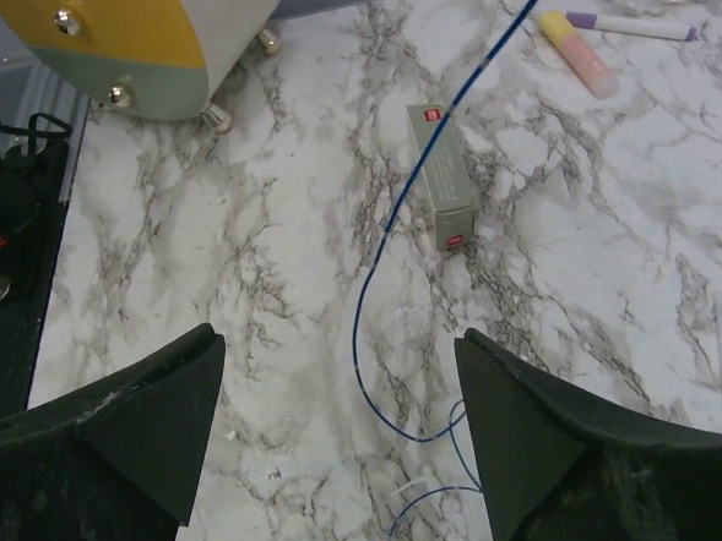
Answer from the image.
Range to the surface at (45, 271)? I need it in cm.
45.4 cm
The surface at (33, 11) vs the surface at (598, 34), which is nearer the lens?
the surface at (33, 11)
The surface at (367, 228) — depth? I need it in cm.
42.6 cm
